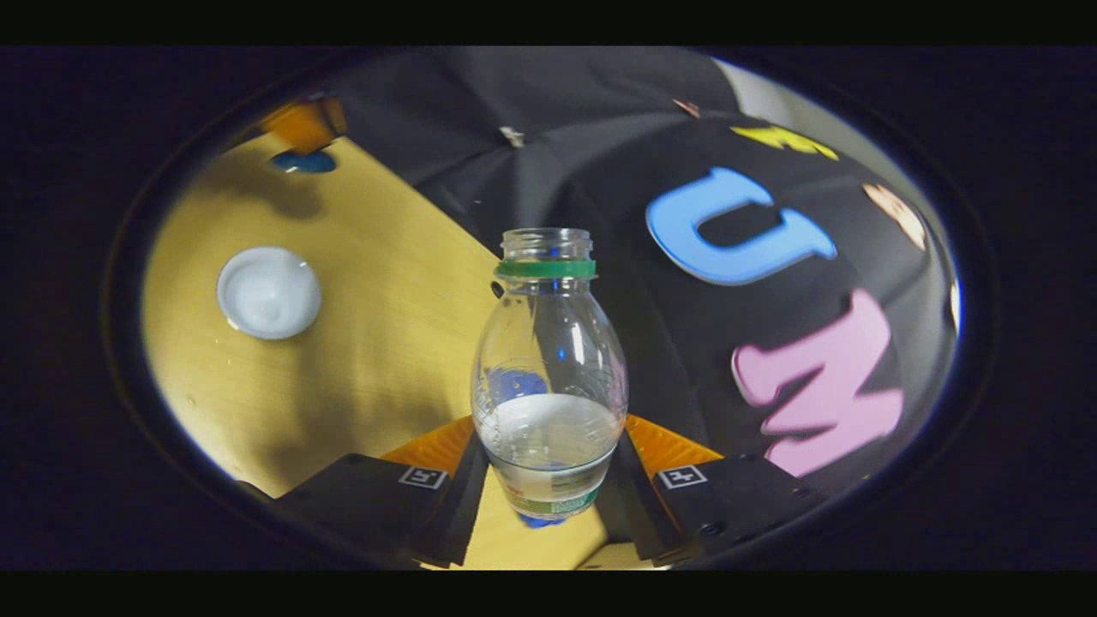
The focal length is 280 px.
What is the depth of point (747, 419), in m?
0.354
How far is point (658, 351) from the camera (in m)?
0.513
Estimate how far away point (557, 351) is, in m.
0.093
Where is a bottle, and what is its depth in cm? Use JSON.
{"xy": [550, 378], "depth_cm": 9.3}
